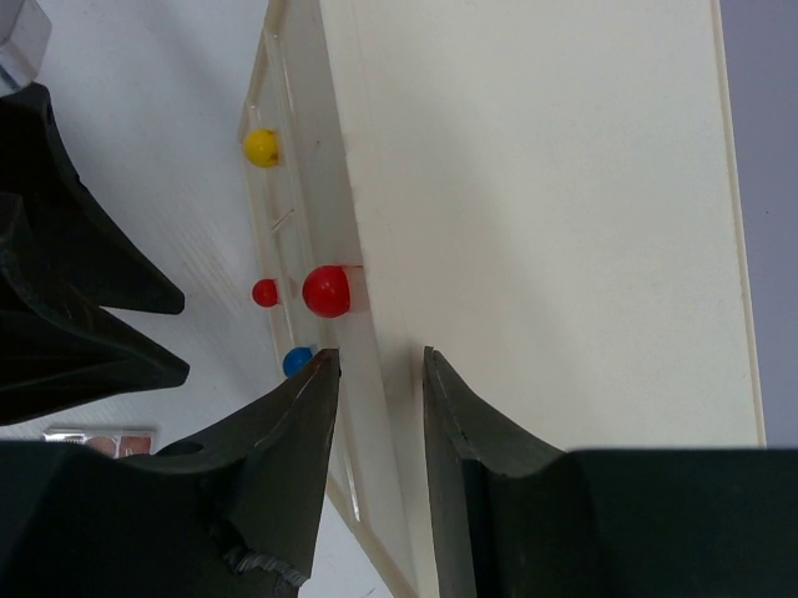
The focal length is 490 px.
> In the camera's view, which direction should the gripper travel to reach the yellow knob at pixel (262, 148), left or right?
left
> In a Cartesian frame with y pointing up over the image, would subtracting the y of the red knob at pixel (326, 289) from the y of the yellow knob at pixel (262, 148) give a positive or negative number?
positive
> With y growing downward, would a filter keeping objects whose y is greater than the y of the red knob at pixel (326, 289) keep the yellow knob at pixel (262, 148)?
no
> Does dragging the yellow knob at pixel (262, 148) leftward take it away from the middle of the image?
yes
